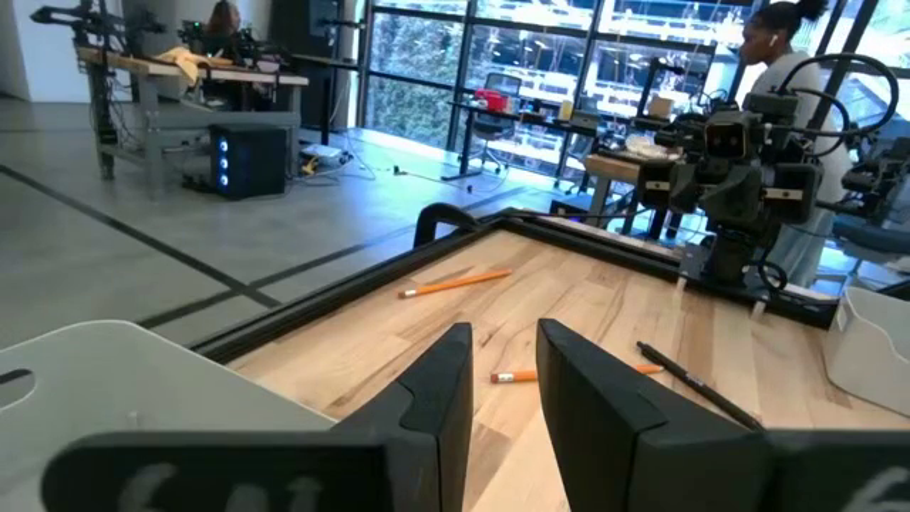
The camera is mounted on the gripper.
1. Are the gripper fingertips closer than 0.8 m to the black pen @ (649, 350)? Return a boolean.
true
